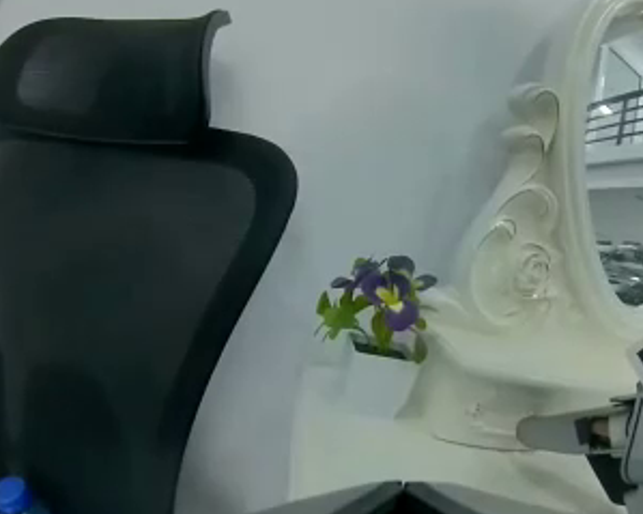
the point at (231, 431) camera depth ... 43.0 cm.
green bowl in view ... False.
